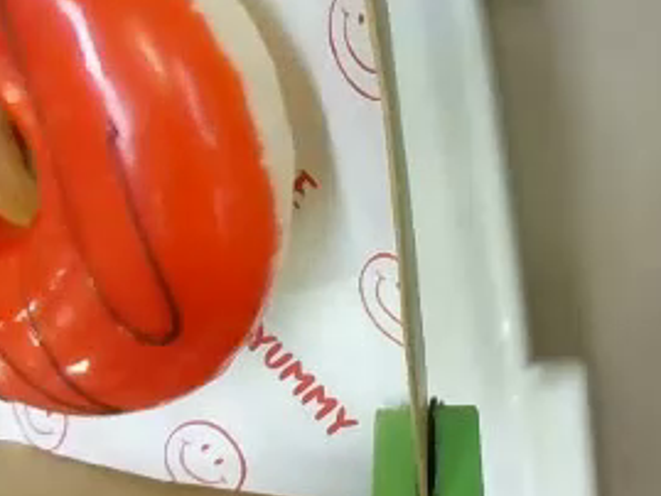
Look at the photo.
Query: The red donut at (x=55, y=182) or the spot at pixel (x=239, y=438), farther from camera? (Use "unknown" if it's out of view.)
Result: the spot at pixel (x=239, y=438)
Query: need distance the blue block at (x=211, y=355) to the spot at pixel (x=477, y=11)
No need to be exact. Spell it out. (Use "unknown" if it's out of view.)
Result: unknown
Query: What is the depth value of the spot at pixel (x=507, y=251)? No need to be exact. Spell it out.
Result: twenty-two centimetres
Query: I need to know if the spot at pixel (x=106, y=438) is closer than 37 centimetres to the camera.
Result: yep
